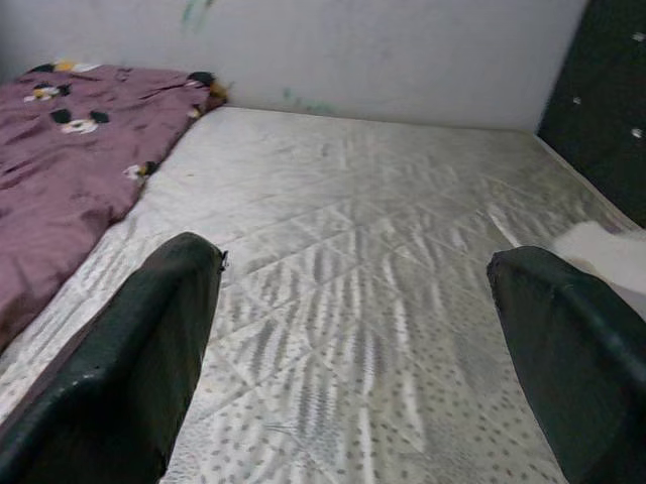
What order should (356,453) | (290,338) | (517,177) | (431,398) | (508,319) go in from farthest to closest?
(517,177), (290,338), (431,398), (356,453), (508,319)

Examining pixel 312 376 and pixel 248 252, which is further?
pixel 248 252

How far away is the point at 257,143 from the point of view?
3.693 ft

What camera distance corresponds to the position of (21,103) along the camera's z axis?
1.121 metres

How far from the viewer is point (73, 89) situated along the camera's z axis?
3.925 ft

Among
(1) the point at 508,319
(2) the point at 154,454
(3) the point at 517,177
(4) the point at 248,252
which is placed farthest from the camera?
(3) the point at 517,177

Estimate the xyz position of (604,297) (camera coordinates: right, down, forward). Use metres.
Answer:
(0.049, 0.010, 0.071)

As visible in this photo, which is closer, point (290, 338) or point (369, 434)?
point (369, 434)

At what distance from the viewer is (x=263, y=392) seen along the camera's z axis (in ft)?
1.666

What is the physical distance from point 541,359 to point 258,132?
1185mm

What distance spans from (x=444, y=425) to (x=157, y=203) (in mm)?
668

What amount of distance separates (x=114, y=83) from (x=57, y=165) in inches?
18.90

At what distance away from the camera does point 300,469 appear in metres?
0.437

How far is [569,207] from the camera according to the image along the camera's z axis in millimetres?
975

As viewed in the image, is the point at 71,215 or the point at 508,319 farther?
the point at 71,215

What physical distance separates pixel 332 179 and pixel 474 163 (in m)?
0.429

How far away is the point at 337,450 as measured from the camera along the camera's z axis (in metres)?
0.457

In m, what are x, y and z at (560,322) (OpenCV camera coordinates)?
(0.043, 0.015, 0.075)

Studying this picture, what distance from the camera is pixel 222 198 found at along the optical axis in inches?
34.51

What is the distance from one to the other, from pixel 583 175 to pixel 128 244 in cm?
112.6

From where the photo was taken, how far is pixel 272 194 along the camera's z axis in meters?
0.909

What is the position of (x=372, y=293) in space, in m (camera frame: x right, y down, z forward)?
(0.081, 0.089, 0.670)

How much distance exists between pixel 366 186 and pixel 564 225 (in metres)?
0.448
